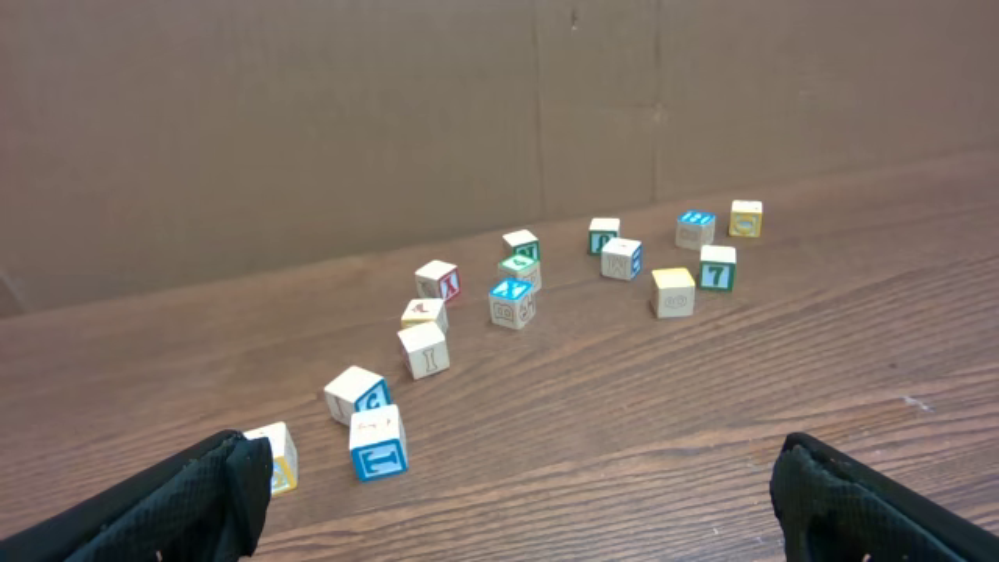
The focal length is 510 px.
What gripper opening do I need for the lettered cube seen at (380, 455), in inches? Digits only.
1.3

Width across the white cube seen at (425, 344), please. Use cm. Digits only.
3.1

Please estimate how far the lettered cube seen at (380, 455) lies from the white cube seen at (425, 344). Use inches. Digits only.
3.9

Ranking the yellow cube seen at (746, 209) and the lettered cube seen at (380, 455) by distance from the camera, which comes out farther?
yellow cube

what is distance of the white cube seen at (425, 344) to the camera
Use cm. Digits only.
38.4

